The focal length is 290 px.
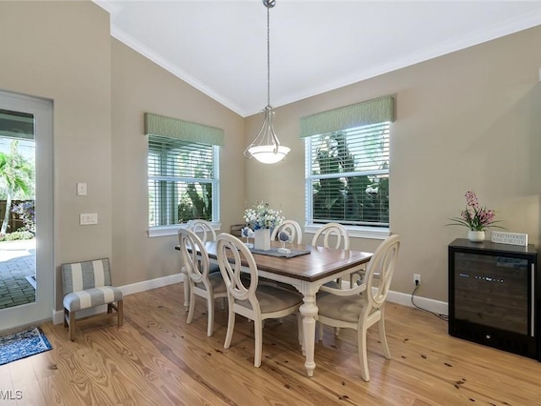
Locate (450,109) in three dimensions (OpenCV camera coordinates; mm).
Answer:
(1909, -1000, 3179)

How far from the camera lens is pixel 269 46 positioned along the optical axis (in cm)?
350

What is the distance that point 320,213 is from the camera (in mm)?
4379

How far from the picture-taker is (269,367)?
2.24 meters

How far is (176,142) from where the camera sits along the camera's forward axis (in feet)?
14.4

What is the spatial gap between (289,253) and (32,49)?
314cm

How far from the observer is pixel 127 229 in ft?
12.5

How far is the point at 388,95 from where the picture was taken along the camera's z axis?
3596 millimetres

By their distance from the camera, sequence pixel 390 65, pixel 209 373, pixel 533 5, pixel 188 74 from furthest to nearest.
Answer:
1. pixel 188 74
2. pixel 390 65
3. pixel 533 5
4. pixel 209 373

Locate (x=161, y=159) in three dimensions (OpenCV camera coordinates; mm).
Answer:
(-1600, -636, 4230)

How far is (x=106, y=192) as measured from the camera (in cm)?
324

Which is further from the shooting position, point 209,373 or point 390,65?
point 390,65

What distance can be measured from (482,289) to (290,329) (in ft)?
5.74

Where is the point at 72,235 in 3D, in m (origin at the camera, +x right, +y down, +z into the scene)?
(-2.08, 0.35, 3.01)

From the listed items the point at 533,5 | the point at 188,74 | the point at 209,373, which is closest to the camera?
the point at 209,373

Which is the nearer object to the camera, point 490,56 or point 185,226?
point 490,56

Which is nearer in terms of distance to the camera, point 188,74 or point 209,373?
point 209,373

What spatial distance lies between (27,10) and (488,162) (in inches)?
184

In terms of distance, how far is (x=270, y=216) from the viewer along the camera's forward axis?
9.39ft

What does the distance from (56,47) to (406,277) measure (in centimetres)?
453

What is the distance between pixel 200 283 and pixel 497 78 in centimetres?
354

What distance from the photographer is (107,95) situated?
3.24m

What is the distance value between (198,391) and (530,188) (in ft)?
10.8
